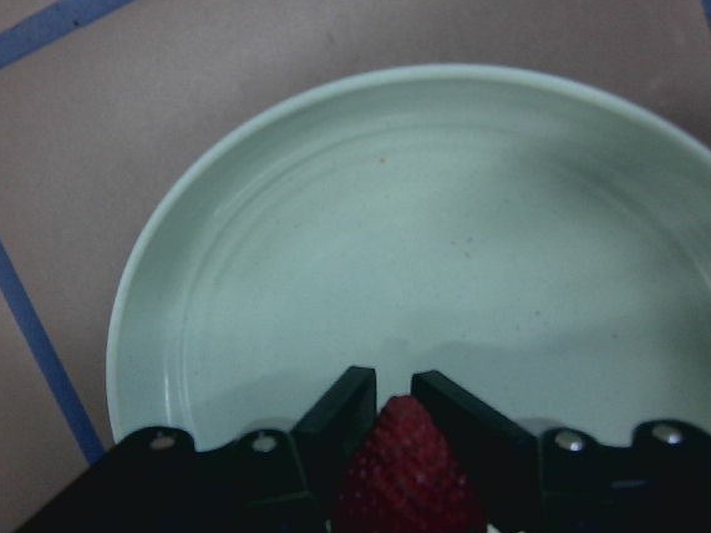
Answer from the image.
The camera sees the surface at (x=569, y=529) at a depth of 9 cm.
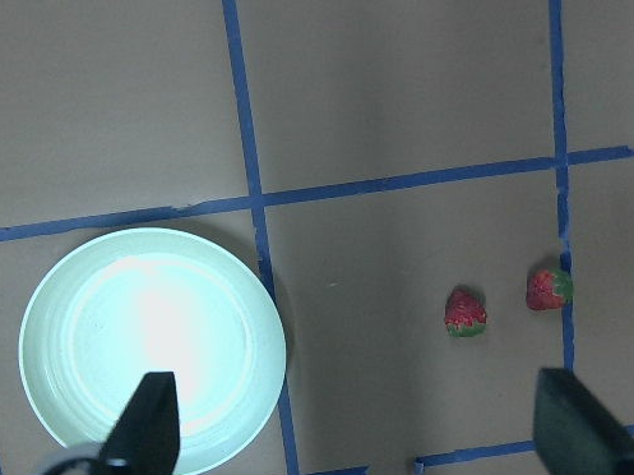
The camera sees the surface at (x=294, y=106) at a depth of 45 cm.
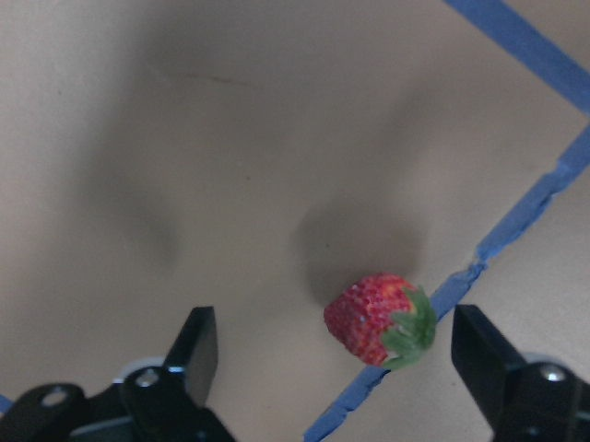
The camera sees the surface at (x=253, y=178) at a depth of 15 cm.
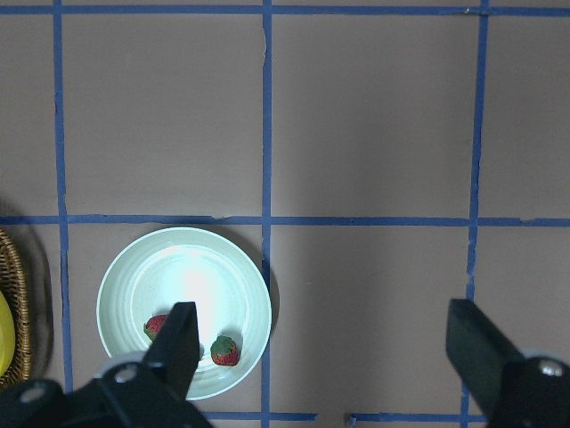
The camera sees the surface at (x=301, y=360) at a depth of 50 cm.
